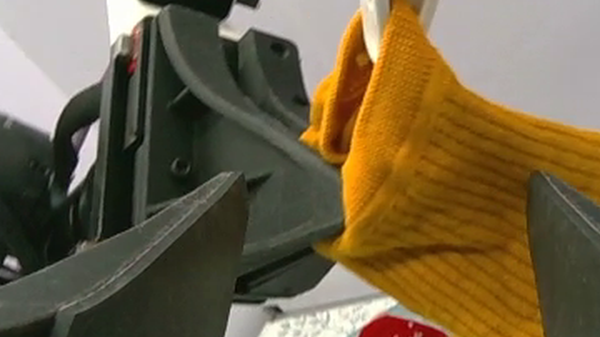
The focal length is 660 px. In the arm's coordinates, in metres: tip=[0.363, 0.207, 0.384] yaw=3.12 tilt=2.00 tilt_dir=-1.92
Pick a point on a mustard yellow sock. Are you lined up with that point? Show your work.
Mustard yellow sock: pixel (440, 160)
Going straight down, the gripper lands at: (384, 190)
Gap right in the picture ~ 0.014 m
Gap up in the picture ~ 0.000 m
Picture right, in the arm's axes = (cos(yaw), sin(yaw)) = (cos(3.12), sin(3.12)) = (-1.000, 0.022)
Picture up, in the arm's axes = (-sin(yaw), cos(yaw)) = (-0.022, -1.000)
Move = gap right * picture right + gap up * picture up = 0.014 * (-1.000, 0.022) + 0.000 * (-0.022, -1.000) = (-0.014, 0.000) m
Goal = tip + move = (0.363, 0.207) + (-0.014, 0.000) = (0.349, 0.207) m
Distance to move = sqrt((-0.014)**2 + 0.000**2) = 0.014 m
Lined up (within 0.02 m)? 0.014 < 0.02, so yes
